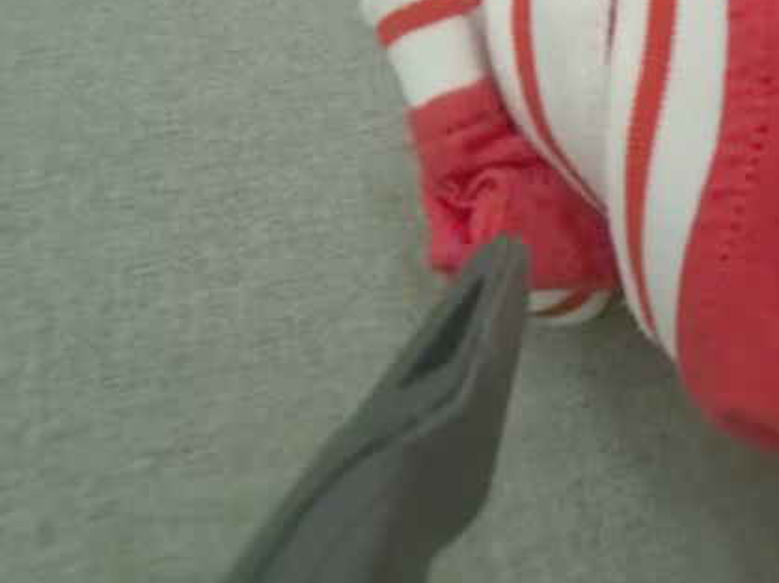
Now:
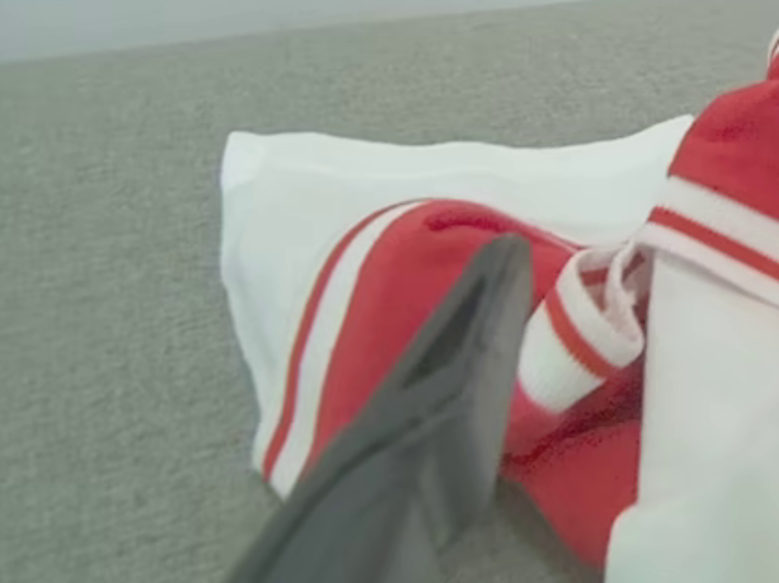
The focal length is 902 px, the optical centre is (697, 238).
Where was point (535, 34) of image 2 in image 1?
out of view
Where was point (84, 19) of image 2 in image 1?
out of view
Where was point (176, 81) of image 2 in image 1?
out of view
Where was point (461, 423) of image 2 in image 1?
on the gripper
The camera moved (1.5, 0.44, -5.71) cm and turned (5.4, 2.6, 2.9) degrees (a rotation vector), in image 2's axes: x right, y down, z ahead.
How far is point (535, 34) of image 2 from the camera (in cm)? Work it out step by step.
Same point in image 1: out of view, so can't triangulate
Depth by eye ~ 35.2 cm
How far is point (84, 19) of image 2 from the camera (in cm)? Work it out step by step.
Same point in image 1: out of view, so can't triangulate
Depth by eye ~ 43.7 cm
